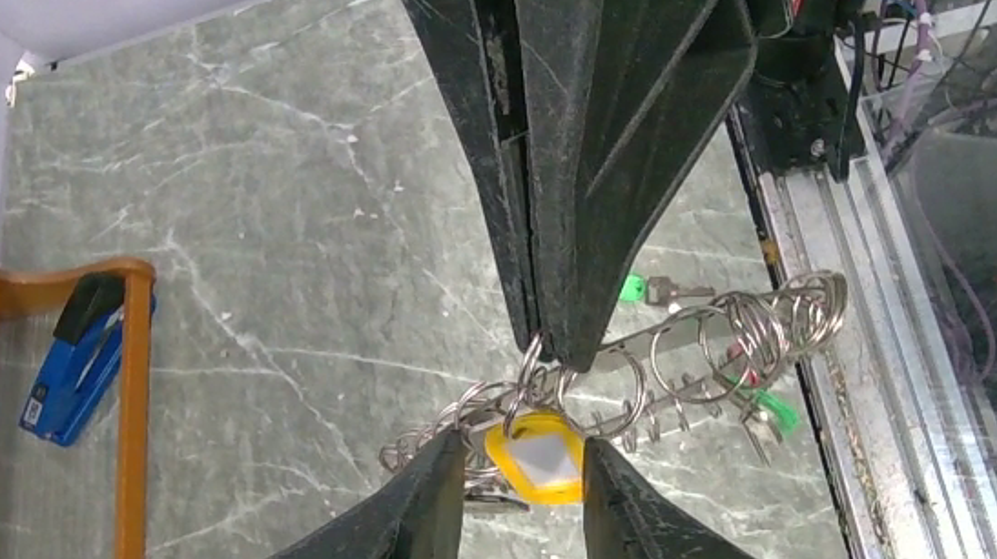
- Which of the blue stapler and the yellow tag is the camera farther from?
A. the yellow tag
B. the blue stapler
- B. the blue stapler
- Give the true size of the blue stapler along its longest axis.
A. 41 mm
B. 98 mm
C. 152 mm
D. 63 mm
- C. 152 mm
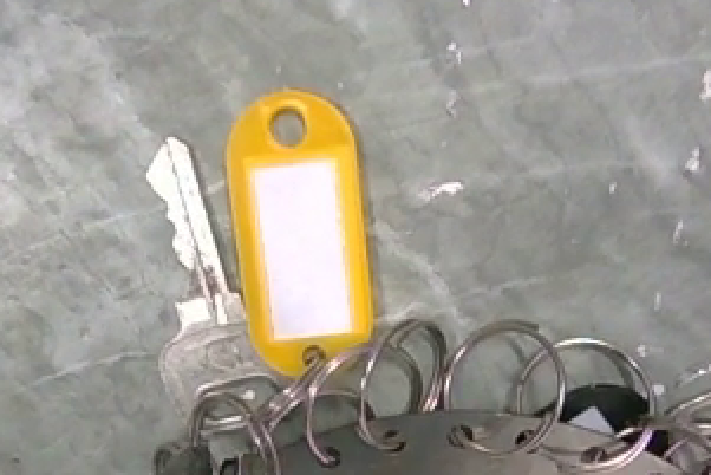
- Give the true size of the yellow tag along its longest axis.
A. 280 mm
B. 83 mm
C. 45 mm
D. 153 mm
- C. 45 mm
